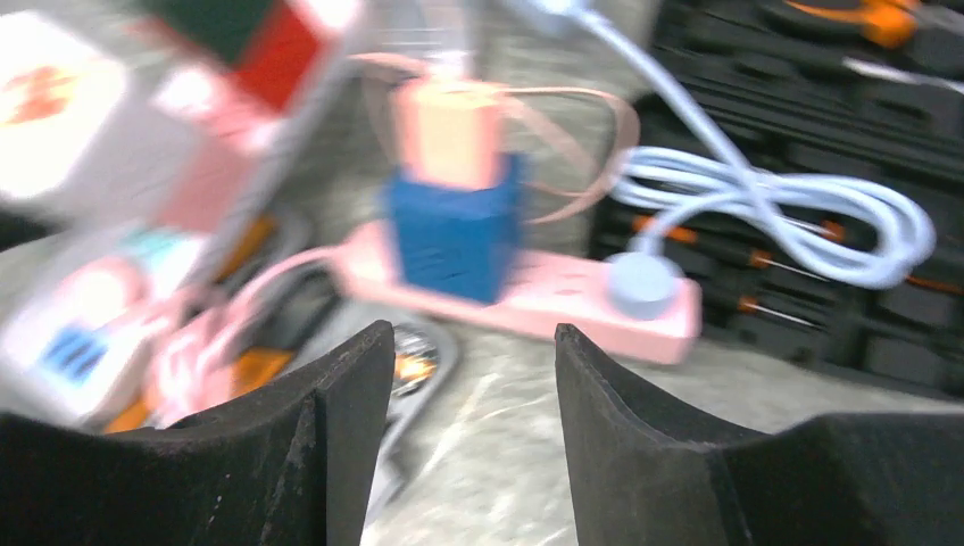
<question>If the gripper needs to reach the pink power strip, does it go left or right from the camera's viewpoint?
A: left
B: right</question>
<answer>B</answer>
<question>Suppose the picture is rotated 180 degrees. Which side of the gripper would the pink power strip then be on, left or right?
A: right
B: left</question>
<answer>B</answer>
